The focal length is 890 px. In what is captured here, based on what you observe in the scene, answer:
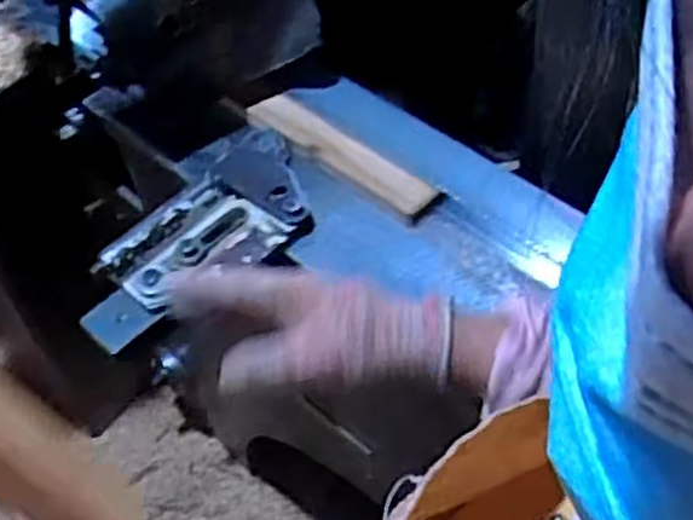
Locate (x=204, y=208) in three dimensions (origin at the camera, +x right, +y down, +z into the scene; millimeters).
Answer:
(-135, -49, 842)

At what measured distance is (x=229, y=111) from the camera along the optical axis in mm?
925

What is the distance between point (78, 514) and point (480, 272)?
949mm

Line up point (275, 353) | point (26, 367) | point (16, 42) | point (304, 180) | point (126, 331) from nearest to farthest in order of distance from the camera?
point (275, 353) → point (126, 331) → point (304, 180) → point (16, 42) → point (26, 367)

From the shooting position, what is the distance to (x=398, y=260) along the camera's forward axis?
82.6 cm

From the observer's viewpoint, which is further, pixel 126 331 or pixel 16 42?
pixel 16 42

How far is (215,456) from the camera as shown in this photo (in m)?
1.517

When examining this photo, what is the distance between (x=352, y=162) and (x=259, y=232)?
0.397 feet

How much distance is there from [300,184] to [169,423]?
81.2 centimetres

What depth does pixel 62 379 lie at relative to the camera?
143.7 cm

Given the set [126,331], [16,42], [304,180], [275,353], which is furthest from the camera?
[16,42]

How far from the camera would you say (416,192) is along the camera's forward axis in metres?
0.855

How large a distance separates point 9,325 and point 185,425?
1.207ft

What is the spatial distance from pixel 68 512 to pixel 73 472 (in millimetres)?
64

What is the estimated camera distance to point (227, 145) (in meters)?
0.914

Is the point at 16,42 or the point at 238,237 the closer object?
the point at 238,237

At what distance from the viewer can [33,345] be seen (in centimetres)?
136.4

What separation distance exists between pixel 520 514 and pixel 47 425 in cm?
126.5

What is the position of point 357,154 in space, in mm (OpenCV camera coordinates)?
(11, -105, 885)

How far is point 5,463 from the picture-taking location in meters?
1.429

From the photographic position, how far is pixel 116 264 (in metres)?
0.801

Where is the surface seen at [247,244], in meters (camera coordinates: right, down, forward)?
(-0.093, -0.014, 0.827)

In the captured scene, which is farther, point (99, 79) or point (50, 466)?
point (50, 466)
